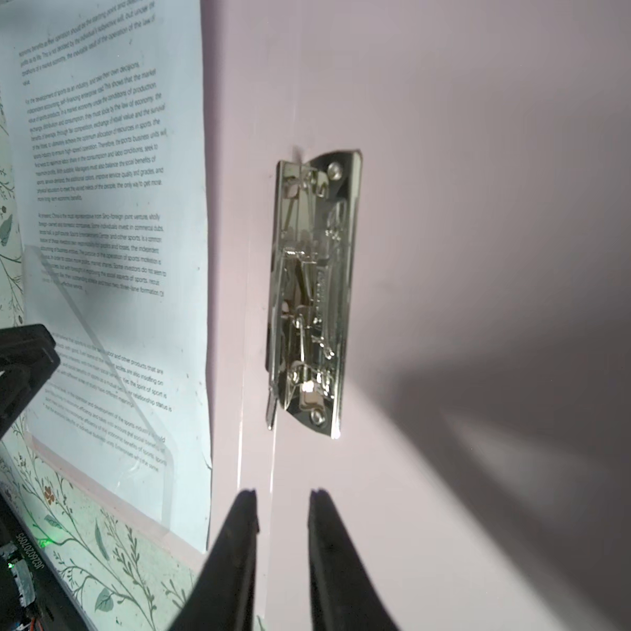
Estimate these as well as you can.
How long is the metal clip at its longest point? 0.097 m
